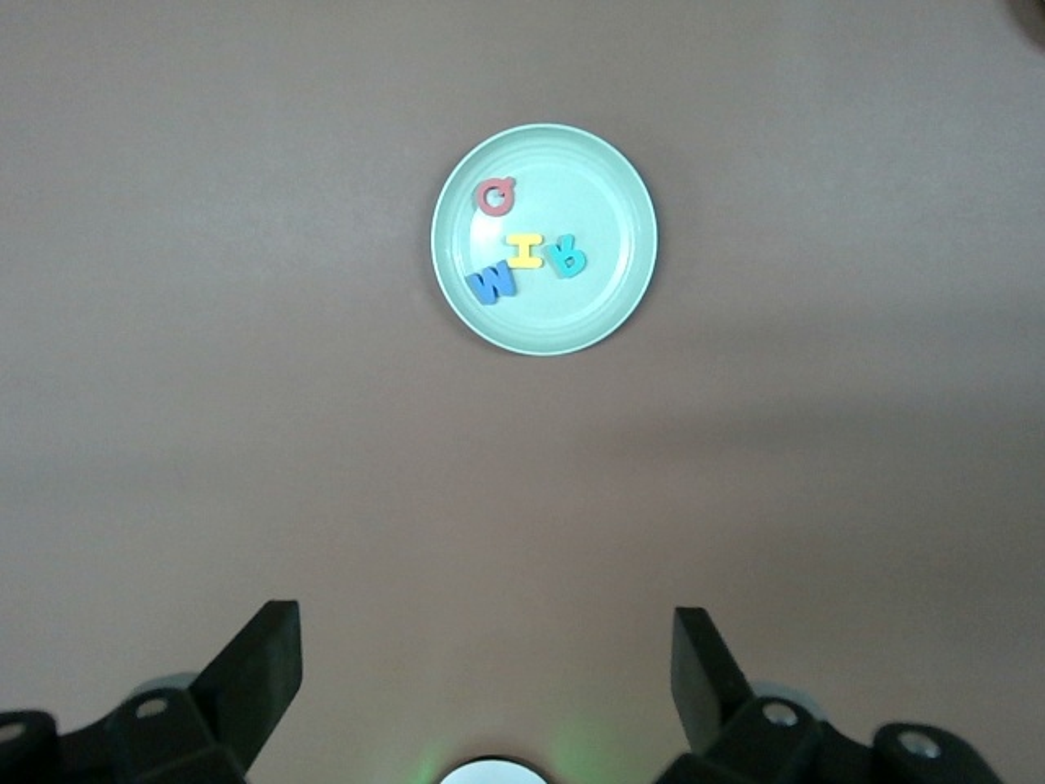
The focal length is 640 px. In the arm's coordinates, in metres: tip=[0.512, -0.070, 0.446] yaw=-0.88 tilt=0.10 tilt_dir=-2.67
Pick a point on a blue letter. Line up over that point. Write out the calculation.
Blue letter: at (492, 285)
Spot straight below the gripper: (526, 377)
Offset right in the image ~ -0.029 m
Offset up in the image ~ 0.089 m
Image right, in the arm's axes = (cos(yaw), sin(yaw)) = (cos(-0.88), sin(-0.88)) = (0.637, -0.771)
Image up, in the arm's axes = (-sin(yaw), cos(yaw)) = (0.771, 0.637)
Move = offset right * image right + offset up * image up = -0.029 * (0.637, -0.771) + 0.089 * (0.771, 0.637) = (0.050, 0.079) m
Target = tip + move = (0.512, -0.070) + (0.050, 0.079) = (0.562, 0.009) m
Length of the move = sqrt(0.050**2 + 0.079**2) = 0.093 m
Lined up before the move (within 0.02 m)? 0.093 >= 0.02, so no
